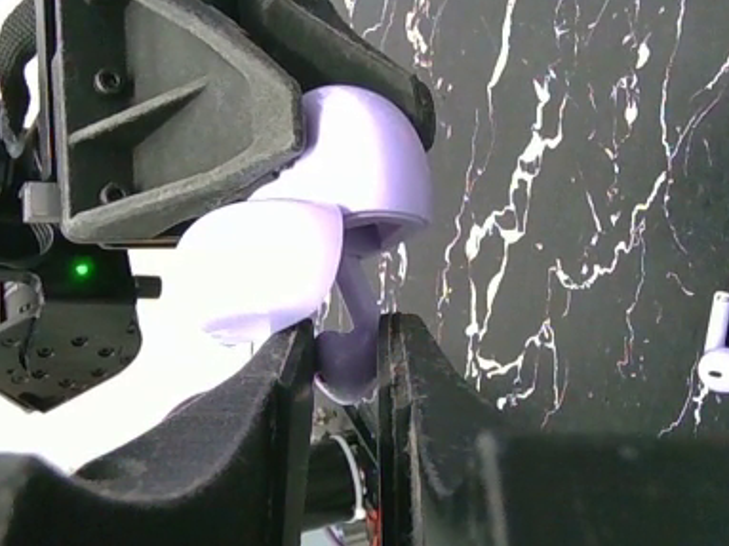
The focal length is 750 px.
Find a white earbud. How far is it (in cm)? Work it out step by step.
Pixel: (724, 371)
Opposite edges: (726, 293), (726, 392)
Span in the image = 392 - 293 = 99 px
Actual span ≈ 3.3 cm
Distance from the camera = focal length · actual span / span in the image = 750 · 3.3 / 99 = 25.0 cm
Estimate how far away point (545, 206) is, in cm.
34.1
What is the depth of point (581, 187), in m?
0.32
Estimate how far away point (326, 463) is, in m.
0.54
